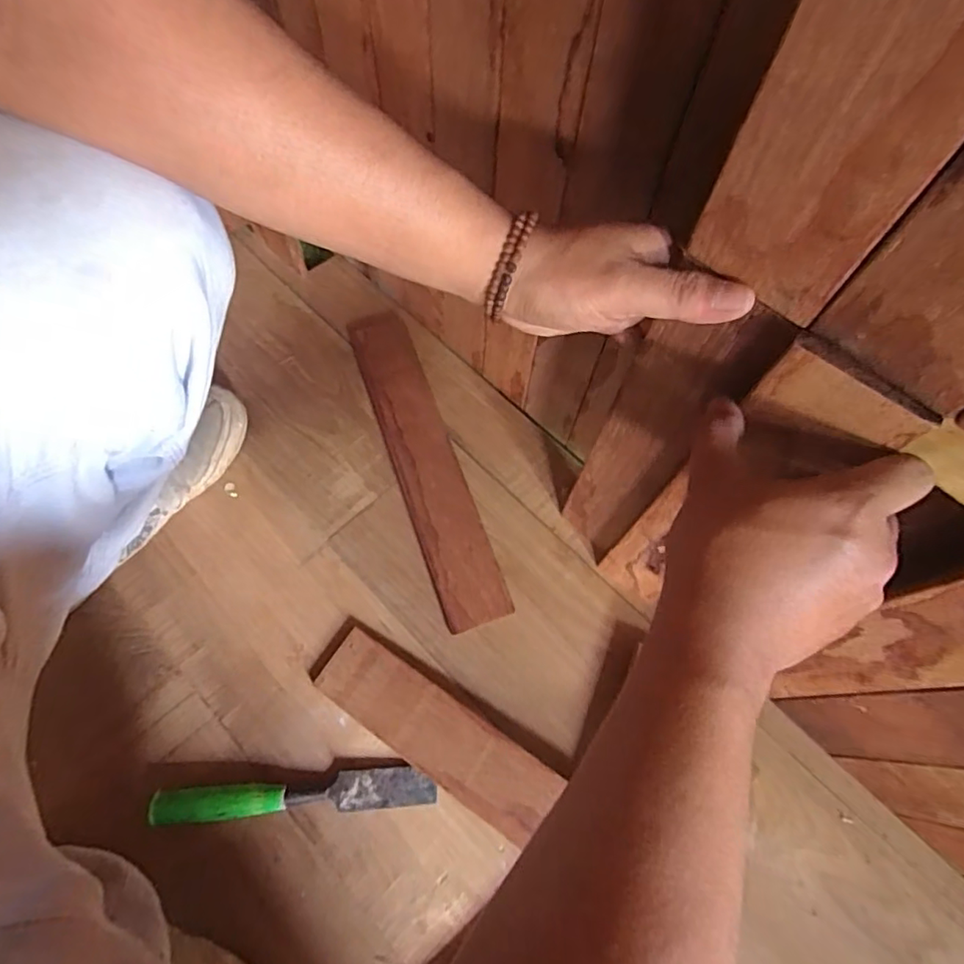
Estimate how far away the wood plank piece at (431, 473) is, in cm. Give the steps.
Endpoints: (368, 317), (483, 623)
True size ≈ 36.3 cm
Apparent size = √((483 − 368)² + (623 − 317)²) = 327 px
Focal length ≈ 560 px
Distance = focal length × true size ÷ apparent size = 560 × 36.3 ÷ 327 = 62.2 cm
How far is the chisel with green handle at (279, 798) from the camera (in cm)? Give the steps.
Endpoints: (148, 811), (436, 783)
True size ≈ 25.0 cm
Apparent size = √((436 − 148)² + (811 − 783)²) = 289 px
Distance = focal length × true size ÷ apparent size = 560 × 25.0 ÷ 289 = 48.4 cm
